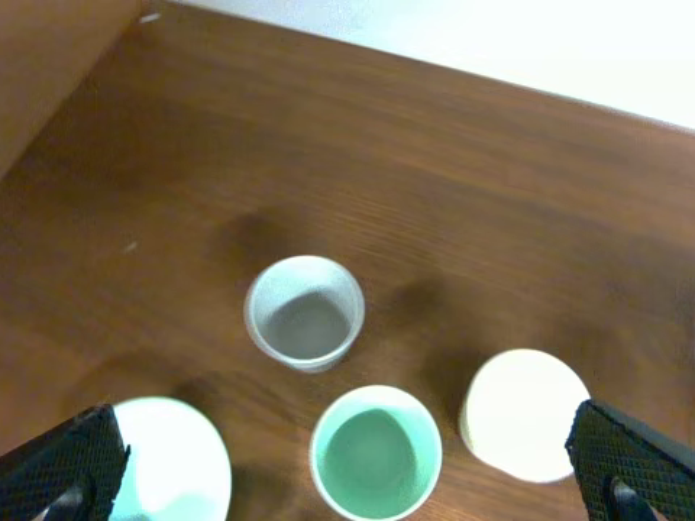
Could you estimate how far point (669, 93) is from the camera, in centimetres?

47.0 centimetres

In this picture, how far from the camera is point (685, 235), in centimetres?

43.7 centimetres

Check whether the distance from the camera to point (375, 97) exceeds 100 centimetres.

no

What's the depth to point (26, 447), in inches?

2.9 inches

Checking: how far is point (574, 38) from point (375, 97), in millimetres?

205 millimetres

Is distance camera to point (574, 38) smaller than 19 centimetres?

no

